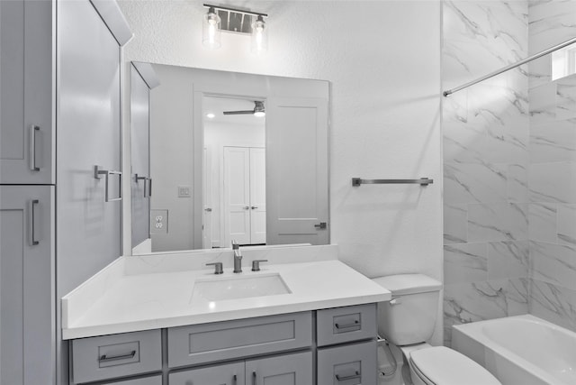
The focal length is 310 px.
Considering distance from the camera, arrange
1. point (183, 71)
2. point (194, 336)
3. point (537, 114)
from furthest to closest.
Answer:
1. point (537, 114)
2. point (183, 71)
3. point (194, 336)

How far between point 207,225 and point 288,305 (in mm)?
701

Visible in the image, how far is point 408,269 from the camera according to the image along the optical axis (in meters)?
2.03

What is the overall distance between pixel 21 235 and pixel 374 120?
5.88 ft

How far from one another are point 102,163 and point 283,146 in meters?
0.91

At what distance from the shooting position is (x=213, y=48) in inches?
66.2

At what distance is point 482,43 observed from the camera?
2.24 metres

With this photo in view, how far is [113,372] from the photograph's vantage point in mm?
1043

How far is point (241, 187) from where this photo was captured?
1.72 m

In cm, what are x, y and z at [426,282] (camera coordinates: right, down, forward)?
(80, 52, 181)

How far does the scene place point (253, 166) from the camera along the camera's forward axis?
5.71 ft

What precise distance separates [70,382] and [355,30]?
2.17m

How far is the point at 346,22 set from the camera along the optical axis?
1.91 meters

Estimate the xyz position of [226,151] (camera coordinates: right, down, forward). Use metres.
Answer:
(-0.33, -0.22, 1.69)

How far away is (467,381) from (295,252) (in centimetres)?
100

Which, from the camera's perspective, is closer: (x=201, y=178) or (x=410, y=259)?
(x=201, y=178)

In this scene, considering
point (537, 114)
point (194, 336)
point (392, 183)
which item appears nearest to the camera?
point (194, 336)

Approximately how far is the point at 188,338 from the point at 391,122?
5.44ft

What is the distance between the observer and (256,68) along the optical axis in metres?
1.75

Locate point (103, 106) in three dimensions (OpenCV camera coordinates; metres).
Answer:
(-0.79, -0.36, 1.32)

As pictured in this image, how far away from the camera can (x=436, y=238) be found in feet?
6.91

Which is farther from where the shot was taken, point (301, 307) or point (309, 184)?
point (309, 184)
